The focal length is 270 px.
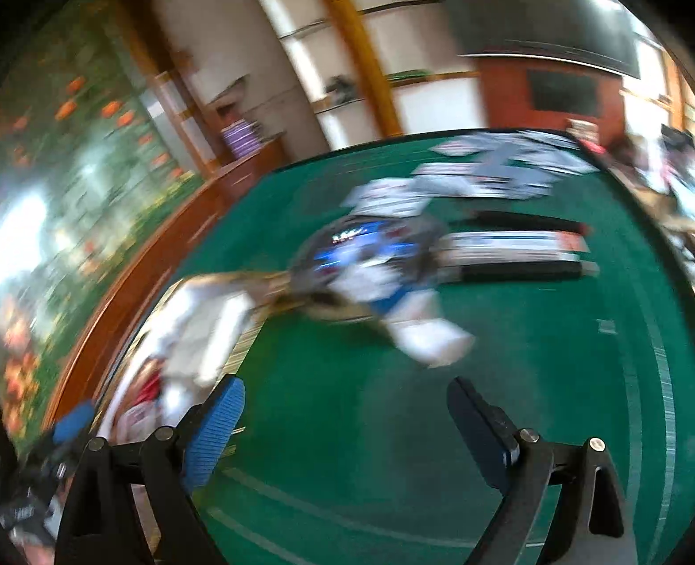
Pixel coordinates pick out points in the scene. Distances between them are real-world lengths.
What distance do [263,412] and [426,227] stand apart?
0.263m

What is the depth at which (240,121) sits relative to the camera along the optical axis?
1.312 metres

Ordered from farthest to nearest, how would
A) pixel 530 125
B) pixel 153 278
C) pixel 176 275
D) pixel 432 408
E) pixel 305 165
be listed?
pixel 530 125 > pixel 153 278 > pixel 305 165 > pixel 176 275 > pixel 432 408

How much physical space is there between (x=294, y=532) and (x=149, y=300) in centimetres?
116.3

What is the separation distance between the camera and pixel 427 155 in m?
0.465

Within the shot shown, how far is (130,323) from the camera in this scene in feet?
2.793

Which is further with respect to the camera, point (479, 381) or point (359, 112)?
point (359, 112)

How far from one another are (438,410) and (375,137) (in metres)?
1.587

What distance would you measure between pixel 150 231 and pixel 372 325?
48.75 inches

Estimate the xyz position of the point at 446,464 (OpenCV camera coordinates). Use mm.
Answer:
(64, 114, 136)

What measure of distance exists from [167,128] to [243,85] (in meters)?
0.613

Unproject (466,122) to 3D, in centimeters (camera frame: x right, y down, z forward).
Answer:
(68.4, -93.7, 127.3)

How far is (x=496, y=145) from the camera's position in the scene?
0.411 meters

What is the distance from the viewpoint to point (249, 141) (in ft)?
4.560

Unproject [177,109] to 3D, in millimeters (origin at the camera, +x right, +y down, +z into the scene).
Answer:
(-976, -1031, 1114)

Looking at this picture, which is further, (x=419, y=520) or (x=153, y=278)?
(x=153, y=278)

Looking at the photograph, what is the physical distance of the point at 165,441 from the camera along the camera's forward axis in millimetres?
58

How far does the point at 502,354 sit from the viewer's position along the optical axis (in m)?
0.175

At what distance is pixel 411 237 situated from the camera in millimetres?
303

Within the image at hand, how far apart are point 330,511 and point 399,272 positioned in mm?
221

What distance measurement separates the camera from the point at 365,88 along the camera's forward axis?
3.978ft

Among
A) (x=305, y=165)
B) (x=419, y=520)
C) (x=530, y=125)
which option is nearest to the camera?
(x=419, y=520)

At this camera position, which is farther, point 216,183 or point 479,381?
point 216,183
